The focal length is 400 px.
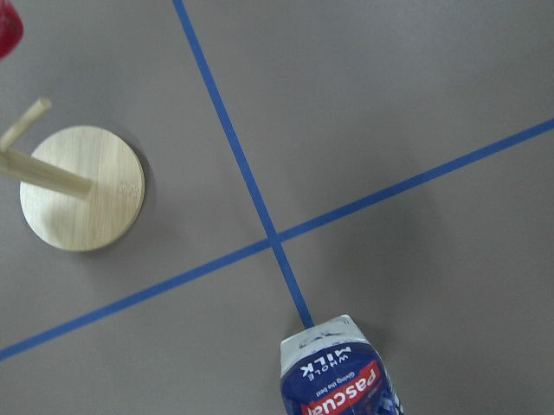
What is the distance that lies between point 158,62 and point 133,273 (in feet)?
0.746

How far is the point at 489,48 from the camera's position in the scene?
1.406ft

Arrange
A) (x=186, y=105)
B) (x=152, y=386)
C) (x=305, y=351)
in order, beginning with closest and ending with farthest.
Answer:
(x=305, y=351) < (x=152, y=386) < (x=186, y=105)

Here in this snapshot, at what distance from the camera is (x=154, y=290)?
16.16 inches

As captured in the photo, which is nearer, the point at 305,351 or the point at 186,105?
the point at 305,351

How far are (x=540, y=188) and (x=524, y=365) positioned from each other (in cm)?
17.7

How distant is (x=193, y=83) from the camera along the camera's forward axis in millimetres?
433

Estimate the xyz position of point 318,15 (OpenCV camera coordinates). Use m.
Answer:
(0.044, -0.211, 0.437)

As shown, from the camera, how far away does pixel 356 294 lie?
40.4 centimetres

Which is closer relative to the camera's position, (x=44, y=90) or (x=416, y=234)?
(x=416, y=234)

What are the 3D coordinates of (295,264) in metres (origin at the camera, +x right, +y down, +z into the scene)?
(0.019, 0.056, 0.409)

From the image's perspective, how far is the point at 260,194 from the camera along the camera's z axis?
1.373 feet

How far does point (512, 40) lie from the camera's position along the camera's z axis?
429 millimetres

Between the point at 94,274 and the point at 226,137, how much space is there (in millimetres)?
197

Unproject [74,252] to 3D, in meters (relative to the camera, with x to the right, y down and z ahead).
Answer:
(-0.211, 0.044, 0.417)

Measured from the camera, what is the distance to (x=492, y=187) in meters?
0.412

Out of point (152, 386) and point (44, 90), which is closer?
point (152, 386)

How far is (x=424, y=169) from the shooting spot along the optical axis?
16.40 inches

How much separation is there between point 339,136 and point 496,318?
0.241 metres

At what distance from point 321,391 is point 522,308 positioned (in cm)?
26.4

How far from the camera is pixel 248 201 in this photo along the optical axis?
418mm

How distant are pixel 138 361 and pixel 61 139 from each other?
24.2 centimetres

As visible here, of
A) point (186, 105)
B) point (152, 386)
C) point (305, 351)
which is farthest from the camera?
point (186, 105)
